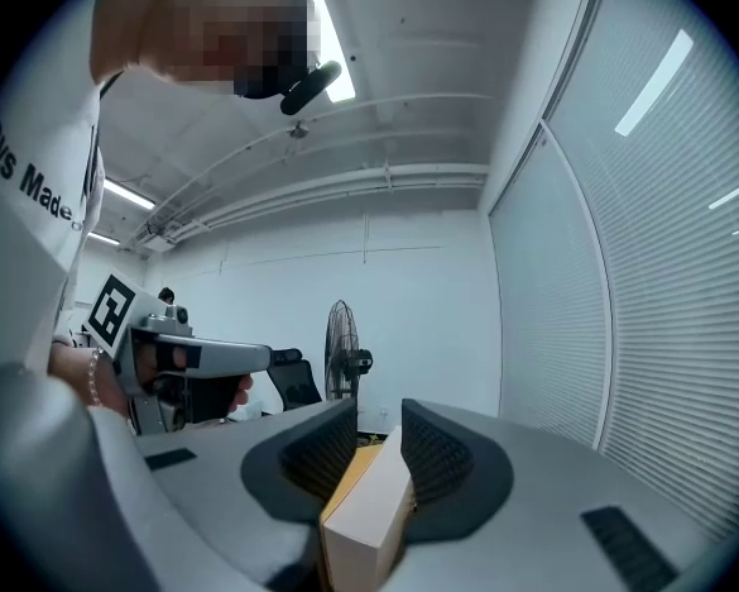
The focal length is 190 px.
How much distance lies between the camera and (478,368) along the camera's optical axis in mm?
1718

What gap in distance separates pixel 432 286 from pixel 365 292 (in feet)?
2.497

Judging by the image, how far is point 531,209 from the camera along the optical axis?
3.251 ft

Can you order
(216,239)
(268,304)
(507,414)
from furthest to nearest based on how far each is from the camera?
(216,239) → (268,304) → (507,414)

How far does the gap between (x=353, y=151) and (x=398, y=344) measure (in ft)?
8.719

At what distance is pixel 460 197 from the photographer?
215.7cm

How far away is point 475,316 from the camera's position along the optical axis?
6.018 feet

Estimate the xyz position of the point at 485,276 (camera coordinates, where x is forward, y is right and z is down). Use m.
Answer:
(1.885, 1.276, -0.221)

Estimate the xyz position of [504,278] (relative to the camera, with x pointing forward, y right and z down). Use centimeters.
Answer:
(147.8, 120.7, -15.9)

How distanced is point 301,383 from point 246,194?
3104 mm

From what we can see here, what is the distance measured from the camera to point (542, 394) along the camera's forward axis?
83.1 cm

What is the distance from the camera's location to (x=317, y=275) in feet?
7.803

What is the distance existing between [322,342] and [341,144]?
2.411m

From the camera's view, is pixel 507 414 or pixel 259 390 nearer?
pixel 507 414

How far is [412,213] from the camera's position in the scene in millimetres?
2257

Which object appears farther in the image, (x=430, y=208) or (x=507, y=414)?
(x=430, y=208)

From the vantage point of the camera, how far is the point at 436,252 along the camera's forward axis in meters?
2.090

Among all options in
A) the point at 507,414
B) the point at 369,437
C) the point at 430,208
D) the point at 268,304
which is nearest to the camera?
the point at 507,414

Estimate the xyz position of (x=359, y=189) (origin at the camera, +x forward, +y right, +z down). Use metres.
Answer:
(1.971, -0.119, -1.192)

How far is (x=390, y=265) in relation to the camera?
86.20 inches

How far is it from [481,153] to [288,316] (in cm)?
302.6

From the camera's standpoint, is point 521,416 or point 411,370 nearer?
point 521,416

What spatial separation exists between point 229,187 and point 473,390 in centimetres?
461.4
